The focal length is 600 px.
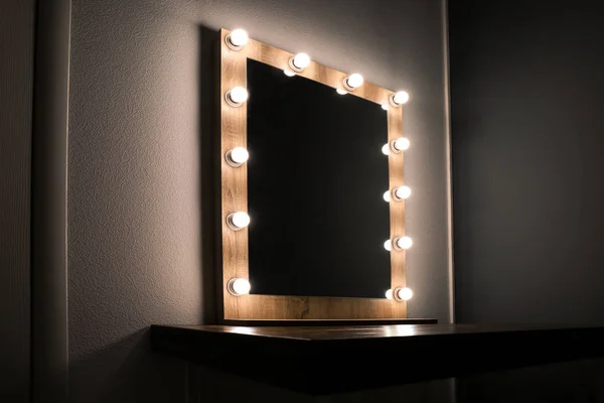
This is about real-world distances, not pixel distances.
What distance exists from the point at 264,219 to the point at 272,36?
558 millimetres

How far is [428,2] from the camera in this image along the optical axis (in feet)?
7.75

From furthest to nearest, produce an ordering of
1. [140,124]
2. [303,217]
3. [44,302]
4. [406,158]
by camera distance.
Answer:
[406,158]
[303,217]
[140,124]
[44,302]

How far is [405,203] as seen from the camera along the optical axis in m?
2.12

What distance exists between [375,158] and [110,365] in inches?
42.0

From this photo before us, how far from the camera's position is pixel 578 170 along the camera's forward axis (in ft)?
6.31

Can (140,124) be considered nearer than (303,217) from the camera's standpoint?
Yes

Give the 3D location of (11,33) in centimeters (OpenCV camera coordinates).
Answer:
(-61, -35, 125)

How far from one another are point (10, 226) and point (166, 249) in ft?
1.21

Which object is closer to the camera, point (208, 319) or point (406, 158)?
point (208, 319)

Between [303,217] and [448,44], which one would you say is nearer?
[303,217]

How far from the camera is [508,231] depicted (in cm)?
211

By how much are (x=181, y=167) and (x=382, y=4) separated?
3.54 feet

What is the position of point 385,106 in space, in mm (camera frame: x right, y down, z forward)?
(283, -324, 2041)

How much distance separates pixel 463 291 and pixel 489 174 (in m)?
0.44

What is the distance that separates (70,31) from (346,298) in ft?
3.40

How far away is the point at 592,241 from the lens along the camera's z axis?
1.87 m

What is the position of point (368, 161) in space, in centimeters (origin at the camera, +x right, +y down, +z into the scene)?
(22, -13, 196)

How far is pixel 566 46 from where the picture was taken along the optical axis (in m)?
1.99

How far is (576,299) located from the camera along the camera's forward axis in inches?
75.0

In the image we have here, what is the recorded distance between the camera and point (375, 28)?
6.97ft

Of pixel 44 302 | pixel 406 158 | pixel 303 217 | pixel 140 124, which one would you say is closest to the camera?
pixel 44 302

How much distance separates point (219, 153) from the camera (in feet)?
5.08
